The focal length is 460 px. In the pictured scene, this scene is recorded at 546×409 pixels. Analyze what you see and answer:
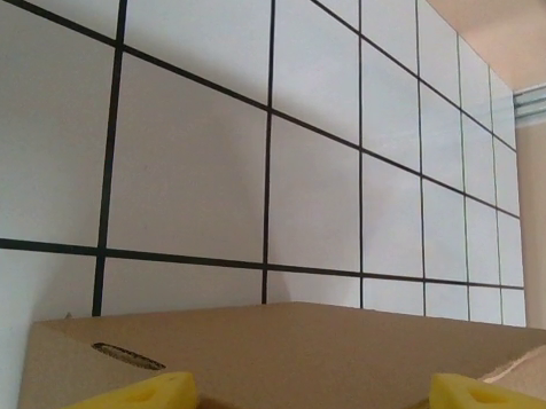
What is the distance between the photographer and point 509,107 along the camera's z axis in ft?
2.131

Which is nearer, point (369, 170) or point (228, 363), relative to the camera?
point (228, 363)

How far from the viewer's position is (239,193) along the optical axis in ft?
0.879

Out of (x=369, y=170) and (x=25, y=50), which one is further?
(x=369, y=170)

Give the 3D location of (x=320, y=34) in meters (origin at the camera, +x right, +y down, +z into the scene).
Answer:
(0.036, -0.126, 0.343)

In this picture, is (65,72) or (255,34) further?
(255,34)

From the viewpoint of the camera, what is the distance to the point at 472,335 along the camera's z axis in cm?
16.8

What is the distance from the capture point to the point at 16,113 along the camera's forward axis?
0.191 metres

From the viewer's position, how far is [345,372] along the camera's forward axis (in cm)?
11.4

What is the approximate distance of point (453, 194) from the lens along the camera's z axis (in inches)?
18.75

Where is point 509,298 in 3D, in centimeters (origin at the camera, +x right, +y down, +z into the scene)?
(30.8, 12.2, 56.4)

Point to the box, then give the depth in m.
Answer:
(305, 353), 0.136 m

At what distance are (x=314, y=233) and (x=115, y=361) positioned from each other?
19.7 centimetres

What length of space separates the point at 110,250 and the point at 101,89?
0.074 metres

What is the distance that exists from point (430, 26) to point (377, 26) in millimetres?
115

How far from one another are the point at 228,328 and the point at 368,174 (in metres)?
0.221

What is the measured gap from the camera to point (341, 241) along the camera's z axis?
329mm

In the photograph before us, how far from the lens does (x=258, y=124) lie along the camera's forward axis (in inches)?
11.25
